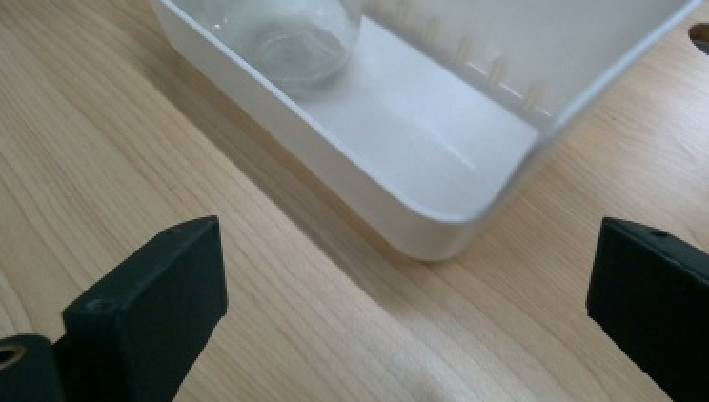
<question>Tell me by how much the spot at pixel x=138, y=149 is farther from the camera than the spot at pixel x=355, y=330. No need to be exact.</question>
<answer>5 cm</answer>
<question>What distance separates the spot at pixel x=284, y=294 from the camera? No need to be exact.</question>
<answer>17 cm</answer>
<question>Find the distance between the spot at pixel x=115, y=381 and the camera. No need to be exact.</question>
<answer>6 cm</answer>
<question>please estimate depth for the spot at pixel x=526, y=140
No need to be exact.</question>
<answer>23 cm</answer>
